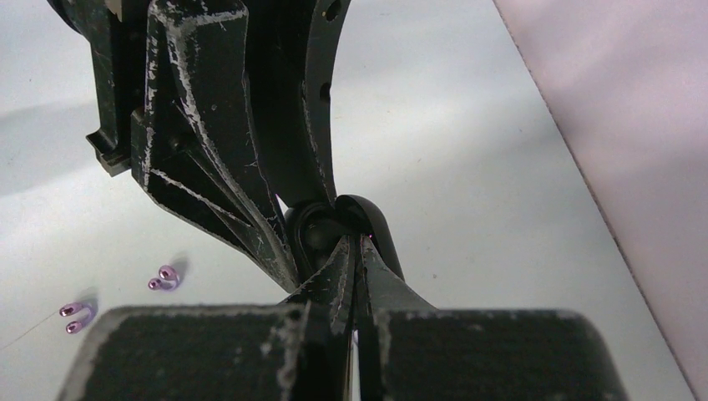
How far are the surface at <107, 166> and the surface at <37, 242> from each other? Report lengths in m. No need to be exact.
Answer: 0.34 m.
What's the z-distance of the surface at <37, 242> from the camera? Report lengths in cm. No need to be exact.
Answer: 38 cm.
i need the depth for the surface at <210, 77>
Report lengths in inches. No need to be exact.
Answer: 4 in.
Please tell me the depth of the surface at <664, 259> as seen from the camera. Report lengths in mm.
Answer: 424 mm.
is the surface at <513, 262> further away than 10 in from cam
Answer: Yes.
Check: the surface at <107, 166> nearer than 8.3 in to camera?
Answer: Yes.
